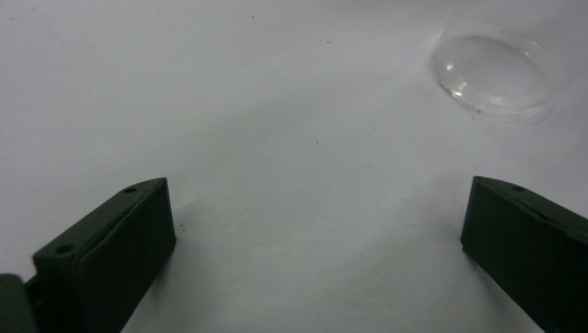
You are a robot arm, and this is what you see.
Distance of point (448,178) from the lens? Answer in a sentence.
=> The camera sees point (448,178) at a depth of 4.4 inches.
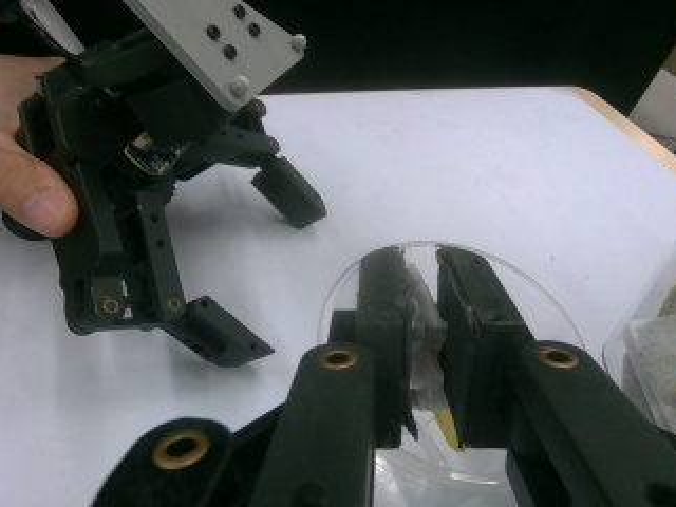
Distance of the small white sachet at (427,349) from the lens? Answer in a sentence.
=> The camera sees the small white sachet at (427,349) at a depth of 3.5 inches.
